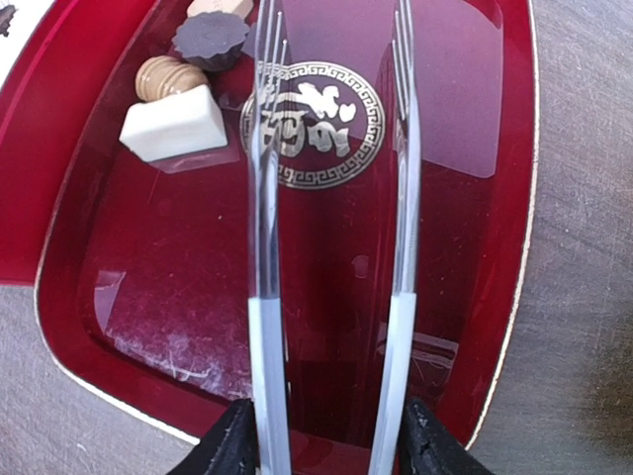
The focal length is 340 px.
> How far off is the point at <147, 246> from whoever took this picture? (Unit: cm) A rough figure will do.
12 centimeters
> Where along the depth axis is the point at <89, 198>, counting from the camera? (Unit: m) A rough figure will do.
0.11 meters
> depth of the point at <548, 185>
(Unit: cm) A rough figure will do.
12 centimeters
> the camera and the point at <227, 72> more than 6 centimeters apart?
yes
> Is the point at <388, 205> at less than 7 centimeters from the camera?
no
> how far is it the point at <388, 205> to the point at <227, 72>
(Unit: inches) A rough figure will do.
3 inches
